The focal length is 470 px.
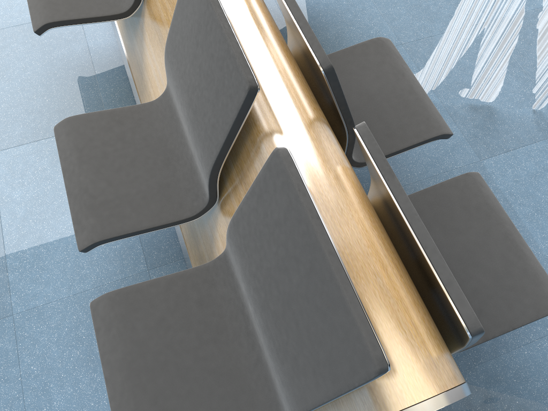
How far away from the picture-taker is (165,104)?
165cm

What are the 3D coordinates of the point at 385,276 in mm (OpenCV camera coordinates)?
(231, 147, 984)

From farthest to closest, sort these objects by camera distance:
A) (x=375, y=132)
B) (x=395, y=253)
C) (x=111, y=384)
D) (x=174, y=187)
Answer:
(x=375, y=132) → (x=174, y=187) → (x=111, y=384) → (x=395, y=253)

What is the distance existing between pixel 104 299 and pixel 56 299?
20.5 inches

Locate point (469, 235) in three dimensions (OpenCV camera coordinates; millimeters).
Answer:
(603, 93, 1462)

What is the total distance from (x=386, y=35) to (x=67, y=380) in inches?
82.6

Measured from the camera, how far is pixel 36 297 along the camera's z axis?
1732mm

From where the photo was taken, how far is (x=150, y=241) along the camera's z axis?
6.07 ft

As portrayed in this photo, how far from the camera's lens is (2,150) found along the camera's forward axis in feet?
6.63

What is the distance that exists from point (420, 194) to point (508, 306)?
420 mm

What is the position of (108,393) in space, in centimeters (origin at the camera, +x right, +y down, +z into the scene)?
(-43, 49, 123)

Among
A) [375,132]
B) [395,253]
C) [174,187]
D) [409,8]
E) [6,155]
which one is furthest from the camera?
[409,8]

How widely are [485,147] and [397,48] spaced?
26.5 inches

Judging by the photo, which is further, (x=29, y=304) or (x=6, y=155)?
(x=6, y=155)

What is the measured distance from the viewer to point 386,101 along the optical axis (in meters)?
1.70

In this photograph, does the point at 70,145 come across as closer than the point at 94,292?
Yes

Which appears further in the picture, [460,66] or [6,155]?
[460,66]

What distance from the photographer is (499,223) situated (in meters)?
1.47

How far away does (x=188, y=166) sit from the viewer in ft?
5.03

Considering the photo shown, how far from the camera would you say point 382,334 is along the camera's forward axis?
36.6 inches

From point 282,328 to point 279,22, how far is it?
185 centimetres

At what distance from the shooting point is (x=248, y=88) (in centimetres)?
107

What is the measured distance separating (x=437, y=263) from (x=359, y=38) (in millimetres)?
1795
